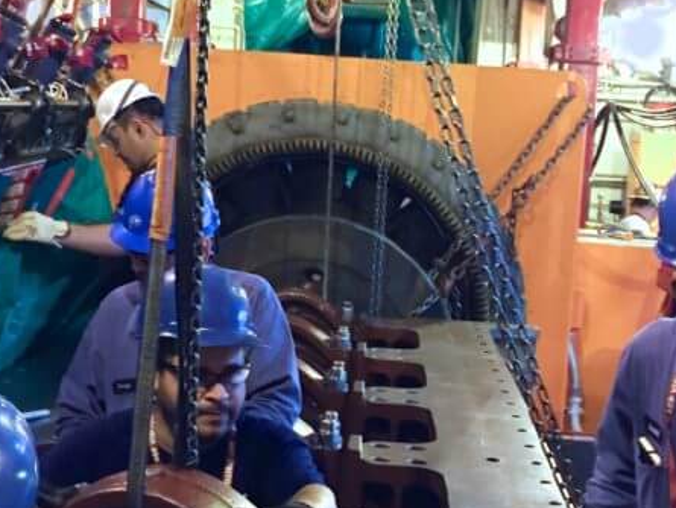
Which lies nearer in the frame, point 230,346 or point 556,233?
point 230,346

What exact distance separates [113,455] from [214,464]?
25 centimetres

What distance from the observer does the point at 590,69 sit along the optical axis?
8.64 m

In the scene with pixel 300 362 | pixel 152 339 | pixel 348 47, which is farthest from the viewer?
pixel 348 47

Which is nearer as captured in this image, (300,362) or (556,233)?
(300,362)

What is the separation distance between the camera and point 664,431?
242 centimetres

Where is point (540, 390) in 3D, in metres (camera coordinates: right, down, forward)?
(0.48, 0.32, 2.70)

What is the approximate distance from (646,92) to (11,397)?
11773 mm

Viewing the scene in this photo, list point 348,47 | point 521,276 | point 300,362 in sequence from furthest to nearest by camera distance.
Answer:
1. point 348,47
2. point 521,276
3. point 300,362

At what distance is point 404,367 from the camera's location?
4091mm

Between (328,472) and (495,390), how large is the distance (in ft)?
2.49

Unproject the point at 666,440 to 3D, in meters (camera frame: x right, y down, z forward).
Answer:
(0.70, 0.40, 2.41)

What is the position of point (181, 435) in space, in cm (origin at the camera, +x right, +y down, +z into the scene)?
(-30, 34, 215)

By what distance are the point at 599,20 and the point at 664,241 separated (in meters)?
6.96

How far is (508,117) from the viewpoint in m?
5.42

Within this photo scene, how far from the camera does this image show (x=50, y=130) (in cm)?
565

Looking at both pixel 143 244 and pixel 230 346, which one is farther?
pixel 143 244

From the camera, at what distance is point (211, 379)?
2621 millimetres

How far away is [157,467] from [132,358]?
1148 mm

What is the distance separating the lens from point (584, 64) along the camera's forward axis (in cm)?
865

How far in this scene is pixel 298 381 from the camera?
333 centimetres

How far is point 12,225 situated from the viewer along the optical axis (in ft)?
16.8

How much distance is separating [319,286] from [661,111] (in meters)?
7.90
